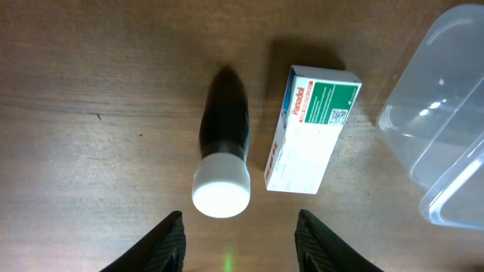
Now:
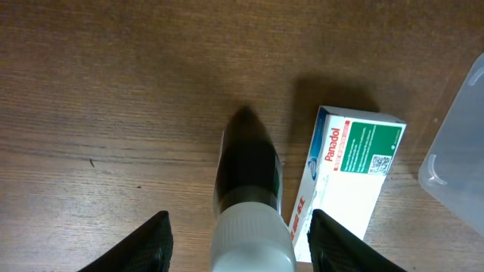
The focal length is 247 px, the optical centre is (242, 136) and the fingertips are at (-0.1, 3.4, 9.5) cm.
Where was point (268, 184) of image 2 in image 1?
[237, 139]
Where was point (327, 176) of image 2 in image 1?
[293, 126]
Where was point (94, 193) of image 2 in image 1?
[105, 140]
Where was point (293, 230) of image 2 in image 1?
[269, 168]
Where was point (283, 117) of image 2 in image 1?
[260, 75]
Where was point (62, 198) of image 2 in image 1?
[79, 145]
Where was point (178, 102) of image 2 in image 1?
[167, 64]
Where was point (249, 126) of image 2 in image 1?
[226, 87]
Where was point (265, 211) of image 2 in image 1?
[233, 160]
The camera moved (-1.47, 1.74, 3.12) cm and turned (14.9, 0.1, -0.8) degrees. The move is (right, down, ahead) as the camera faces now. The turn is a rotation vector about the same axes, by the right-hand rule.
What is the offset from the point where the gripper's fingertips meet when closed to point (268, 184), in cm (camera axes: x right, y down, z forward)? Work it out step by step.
Match in image 1: (237, 139)
Lens distortion: small
With the camera's turn undone = (237, 139) rotated by (-14.9, -0.1, 0.8) degrees = (236, 205)
Disparity in x = 236 - 268 = -32 px
Pixels from centre = 236 - 242 = -6 px
Depth = (focal length * move right - pixels from centre * move ahead) / disparity = (247 * (-1.47) - (-6) * 3.12) / (-32) = (-363.09 - (-18.72)) / (-32) = -344.37 / (-32) = 10.8 cm
Right of the camera = (x - centre x) * depth / focal length = (268 - 242) * 10.8 / 247 = 1.1 cm
Down from the camera = (y - centre y) * depth / focal length = (184 - 136) * 10.8 / 247 = 2.1 cm
From the fingertips = (right, down, depth) - fingertips = (1.1, 2.1, 10.8) - (-0.1, 3.4, 9.5) = (1.2, -1.3, 1.3) cm
If I closed now, would that point be between the fingertips? no
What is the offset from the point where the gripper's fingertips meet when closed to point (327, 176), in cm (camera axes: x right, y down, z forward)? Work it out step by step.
Match in image 1: (293, 126)
Lens distortion: small
With the camera's turn undone = (293, 126) rotated by (-14.9, -0.1, 0.8) degrees = (293, 192)
Disparity in x = 293 - 327 = -34 px
Pixels from centre = 293 - 242 = 51 px
Depth = (focal length * move right - pixels from centre * move ahead) / disparity = (247 * (-1.47) - 51 * 3.12) / (-34) = (-363.09 - 159.12) / (-34) = -522.21 / (-34) = 15.4 cm
Right of the camera = (x - centre x) * depth / focal length = (327 - 242) * 15.4 / 247 = 5.3 cm
Down from the camera = (y - centre y) * depth / focal length = (176 - 136) * 15.4 / 247 = 2.5 cm
From the fingertips = (right, down, depth) - fingertips = (5.3, 2.5, 15.4) - (-0.1, 3.4, 9.5) = (5.4, -0.9, 5.9) cm
If I closed now, would that point be between the fingertips? no
